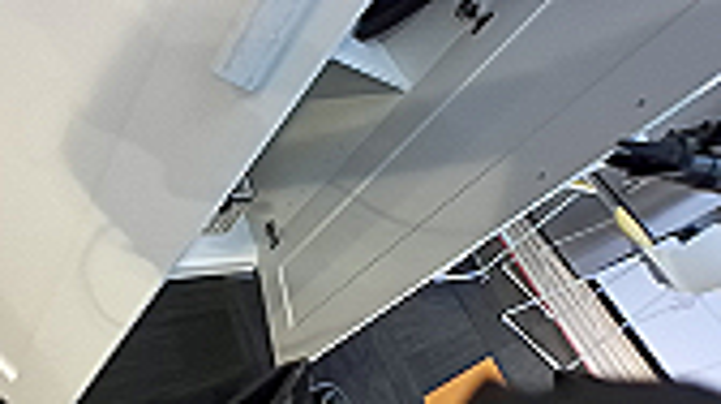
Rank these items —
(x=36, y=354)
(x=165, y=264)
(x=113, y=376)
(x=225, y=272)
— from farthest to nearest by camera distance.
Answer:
(x=225, y=272)
(x=113, y=376)
(x=36, y=354)
(x=165, y=264)

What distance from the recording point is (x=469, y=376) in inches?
66.10

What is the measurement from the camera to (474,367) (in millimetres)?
1746

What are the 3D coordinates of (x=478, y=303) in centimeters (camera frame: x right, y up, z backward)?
(68.3, -50.1, -213.2)

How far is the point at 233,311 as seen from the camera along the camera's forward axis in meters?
1.183

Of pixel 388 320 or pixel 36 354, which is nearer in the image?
pixel 36 354

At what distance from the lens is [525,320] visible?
2.330m

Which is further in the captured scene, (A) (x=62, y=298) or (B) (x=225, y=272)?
(B) (x=225, y=272)

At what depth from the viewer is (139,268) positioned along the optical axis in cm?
41.9

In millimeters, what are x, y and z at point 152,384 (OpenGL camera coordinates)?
(-486, -412, -917)

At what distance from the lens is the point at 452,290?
2.048 metres

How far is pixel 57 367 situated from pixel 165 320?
468mm

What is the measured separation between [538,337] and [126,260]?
2414 mm

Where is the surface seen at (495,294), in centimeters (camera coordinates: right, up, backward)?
(84.9, -49.5, -232.6)

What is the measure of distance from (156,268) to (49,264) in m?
0.187

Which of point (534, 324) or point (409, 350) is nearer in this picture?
point (409, 350)

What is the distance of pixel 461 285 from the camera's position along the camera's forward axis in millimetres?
2143

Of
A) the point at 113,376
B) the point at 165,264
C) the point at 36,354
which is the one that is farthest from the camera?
the point at 113,376

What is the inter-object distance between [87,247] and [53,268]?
0.273ft

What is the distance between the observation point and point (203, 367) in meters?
1.021

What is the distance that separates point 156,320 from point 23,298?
1.675 feet

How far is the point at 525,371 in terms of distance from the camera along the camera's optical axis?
1981mm

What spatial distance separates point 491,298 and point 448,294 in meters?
0.421
